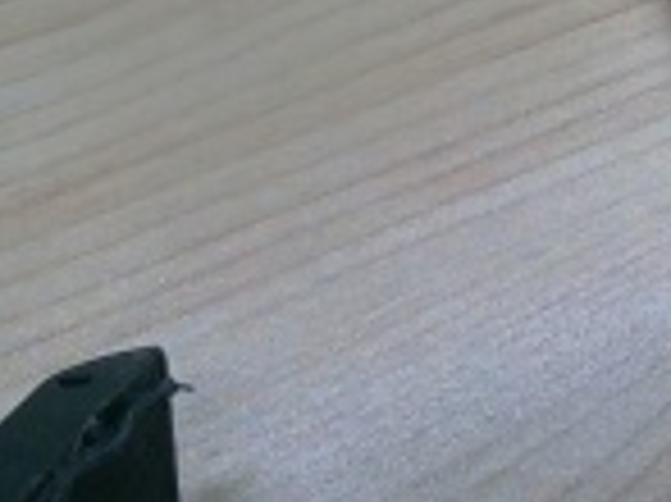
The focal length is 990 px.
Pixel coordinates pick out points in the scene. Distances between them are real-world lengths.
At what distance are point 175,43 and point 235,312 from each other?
4.7 cm

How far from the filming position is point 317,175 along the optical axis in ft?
0.433

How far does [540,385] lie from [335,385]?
0.024 metres

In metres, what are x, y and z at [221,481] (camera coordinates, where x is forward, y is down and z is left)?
(0.108, 0.025, 0.012)

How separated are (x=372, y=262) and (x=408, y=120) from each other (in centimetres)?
2.3

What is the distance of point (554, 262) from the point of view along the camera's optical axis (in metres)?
0.122

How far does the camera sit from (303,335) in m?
0.118

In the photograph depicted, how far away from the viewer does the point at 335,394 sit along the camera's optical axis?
113 mm

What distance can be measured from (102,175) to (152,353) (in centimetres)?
5.0

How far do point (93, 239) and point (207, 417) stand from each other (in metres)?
0.030

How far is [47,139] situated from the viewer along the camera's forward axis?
138 millimetres

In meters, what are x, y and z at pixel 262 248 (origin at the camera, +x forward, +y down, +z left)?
(0.126, 0.000, 0.009)

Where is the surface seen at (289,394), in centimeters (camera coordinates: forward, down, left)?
(11.4, 1.7, 0.5)

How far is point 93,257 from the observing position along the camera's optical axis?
0.127 meters

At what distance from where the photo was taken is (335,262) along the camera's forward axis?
124 mm

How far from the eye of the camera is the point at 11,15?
0.153 m

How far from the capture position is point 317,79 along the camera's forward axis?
0.464 ft

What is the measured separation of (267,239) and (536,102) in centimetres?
4.2
